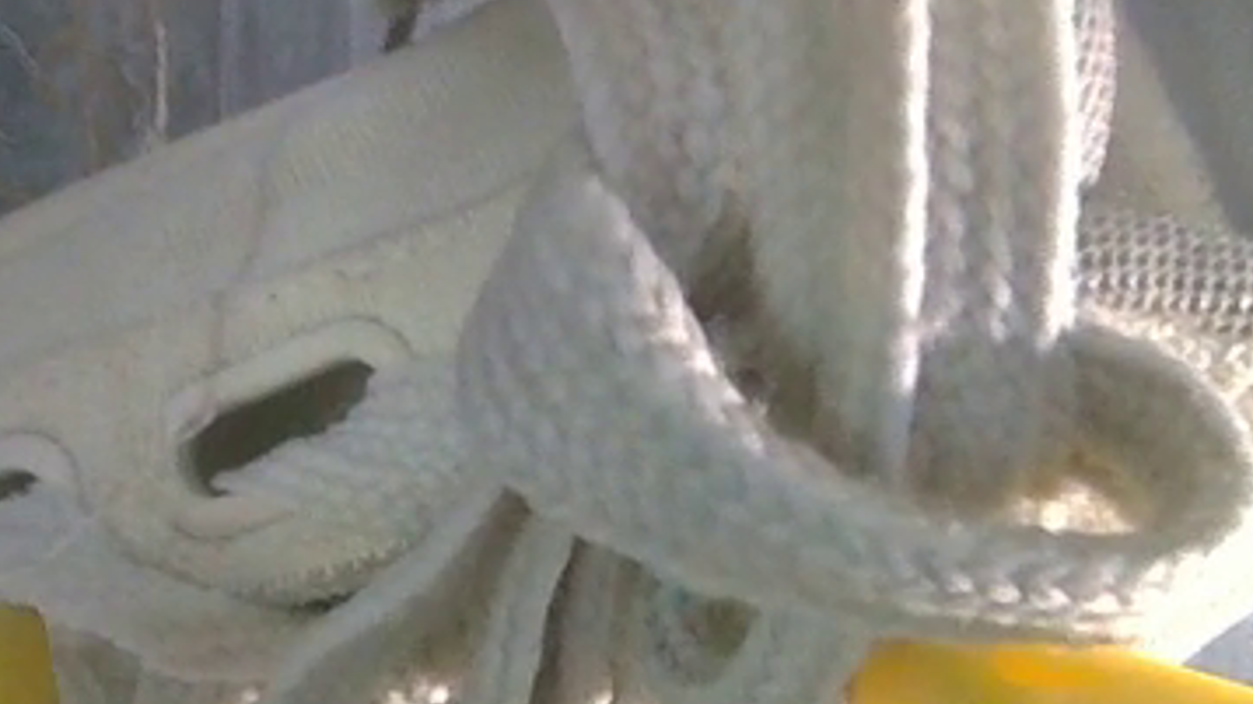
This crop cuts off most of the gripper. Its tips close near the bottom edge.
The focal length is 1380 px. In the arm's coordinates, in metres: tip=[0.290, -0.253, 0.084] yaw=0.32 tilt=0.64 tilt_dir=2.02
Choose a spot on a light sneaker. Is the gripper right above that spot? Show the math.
Light sneaker: pixel (467, 684)
Where the gripper would land: (452, 687)
Offset right in the image ≈ 0.001 m
Offset up in the image ≈ 0.001 m
Image right, in the arm's axes = (cos(yaw), sin(yaw)) = (cos(0.32), sin(0.32)) = (0.949, 0.315)
Image up, in the arm's axes = (-sin(yaw), cos(yaw)) = (-0.315, 0.949)
Move = offset right × image right + offset up × image up = 0.001 × (0.949, 0.315) + 0.001 × (-0.315, 0.949) = (0.001, 0.001) m
Target = tip + move = (0.290, -0.253) + (0.001, 0.001) = (0.291, -0.252) m
Length of the move = √(0.001² + 0.001²) = 0.001 m
Lined up (within 0.02 m)? 0.001 < 0.02, so yes
